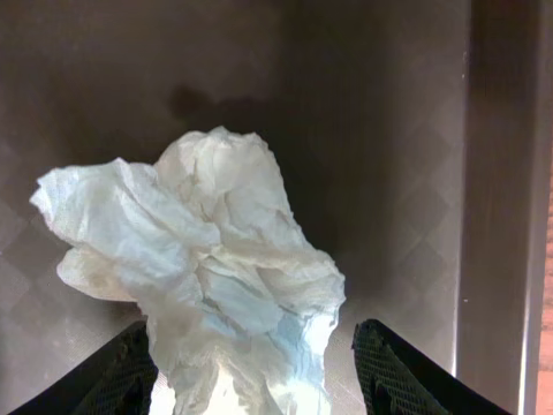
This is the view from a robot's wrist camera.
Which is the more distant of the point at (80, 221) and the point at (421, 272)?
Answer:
The point at (421, 272)
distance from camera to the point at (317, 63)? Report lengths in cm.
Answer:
10.7 centimeters
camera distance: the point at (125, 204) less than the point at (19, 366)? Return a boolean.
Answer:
True
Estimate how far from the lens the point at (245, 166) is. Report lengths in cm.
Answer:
7.7 centimeters
